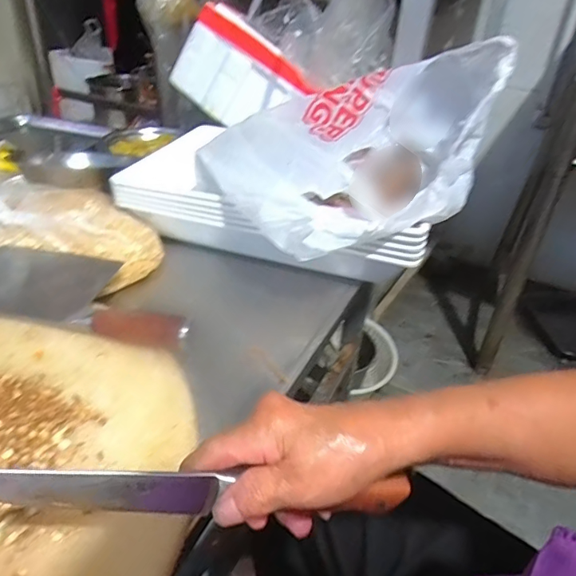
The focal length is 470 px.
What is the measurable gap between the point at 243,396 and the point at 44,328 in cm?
29.9

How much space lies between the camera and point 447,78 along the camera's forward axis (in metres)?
0.57

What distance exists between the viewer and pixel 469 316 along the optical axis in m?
1.42

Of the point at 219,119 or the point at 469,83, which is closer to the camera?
the point at 469,83

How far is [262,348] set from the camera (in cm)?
63.9

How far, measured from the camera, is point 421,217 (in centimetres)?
51.3

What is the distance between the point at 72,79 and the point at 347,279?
89.53 inches

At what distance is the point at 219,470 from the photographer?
0.26 m

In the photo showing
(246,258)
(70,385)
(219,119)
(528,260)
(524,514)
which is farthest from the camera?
(528,260)

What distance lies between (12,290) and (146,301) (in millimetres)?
168

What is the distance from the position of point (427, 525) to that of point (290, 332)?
272mm

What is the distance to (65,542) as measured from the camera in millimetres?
288

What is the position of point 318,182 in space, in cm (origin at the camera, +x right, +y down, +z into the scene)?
(3.4, -11.8, 53.0)

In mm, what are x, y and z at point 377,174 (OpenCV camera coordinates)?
(94, -119, 497)

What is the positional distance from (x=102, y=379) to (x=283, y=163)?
0.30 metres

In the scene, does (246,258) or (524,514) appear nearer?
(524,514)

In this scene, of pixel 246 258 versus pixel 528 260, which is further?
pixel 528 260

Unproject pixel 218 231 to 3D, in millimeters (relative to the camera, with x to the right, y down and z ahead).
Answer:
(-88, -71, 594)

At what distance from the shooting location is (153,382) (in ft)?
1.32

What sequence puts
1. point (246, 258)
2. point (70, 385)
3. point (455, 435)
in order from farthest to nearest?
point (246, 258) > point (70, 385) > point (455, 435)

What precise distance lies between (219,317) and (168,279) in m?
0.09

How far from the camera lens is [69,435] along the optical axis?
0.35 metres

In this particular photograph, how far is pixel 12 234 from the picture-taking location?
547mm
